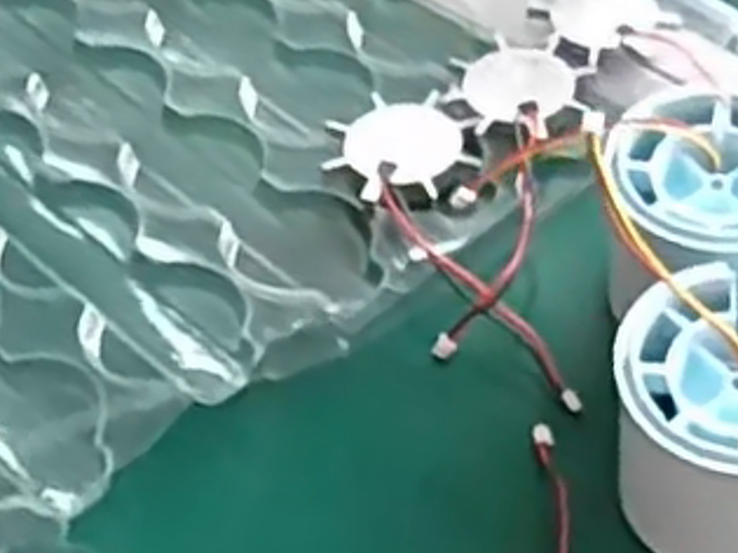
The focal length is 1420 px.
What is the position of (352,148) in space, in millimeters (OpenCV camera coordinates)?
(-4, -36, 400)

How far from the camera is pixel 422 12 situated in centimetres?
45.9

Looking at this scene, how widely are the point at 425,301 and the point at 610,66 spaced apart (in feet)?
0.326

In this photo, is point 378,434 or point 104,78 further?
point 104,78

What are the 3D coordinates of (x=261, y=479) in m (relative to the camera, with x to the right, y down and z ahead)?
(-0.027, 0.051, 0.365)

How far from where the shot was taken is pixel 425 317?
37.6 cm

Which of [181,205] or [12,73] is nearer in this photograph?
[181,205]

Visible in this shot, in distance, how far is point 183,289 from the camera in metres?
0.378

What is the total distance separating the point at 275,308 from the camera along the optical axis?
0.367 m

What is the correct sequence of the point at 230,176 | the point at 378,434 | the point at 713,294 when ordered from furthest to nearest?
1. the point at 230,176
2. the point at 378,434
3. the point at 713,294

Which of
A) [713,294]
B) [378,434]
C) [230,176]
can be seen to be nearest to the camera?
[713,294]

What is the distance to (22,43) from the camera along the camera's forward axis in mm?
455

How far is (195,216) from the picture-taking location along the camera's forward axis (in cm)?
40.0

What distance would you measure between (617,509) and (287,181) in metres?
0.135

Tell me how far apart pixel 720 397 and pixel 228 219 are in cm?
15.2

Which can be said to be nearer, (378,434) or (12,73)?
(378,434)

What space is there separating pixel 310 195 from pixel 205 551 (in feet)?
0.340

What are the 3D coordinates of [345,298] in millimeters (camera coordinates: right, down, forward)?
(-6, 6, 374)

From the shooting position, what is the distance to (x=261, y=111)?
42.3 centimetres

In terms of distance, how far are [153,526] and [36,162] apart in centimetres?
11.8

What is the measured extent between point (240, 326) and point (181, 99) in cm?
9.6

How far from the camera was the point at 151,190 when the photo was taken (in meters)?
0.407

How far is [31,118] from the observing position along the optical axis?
42.9 centimetres
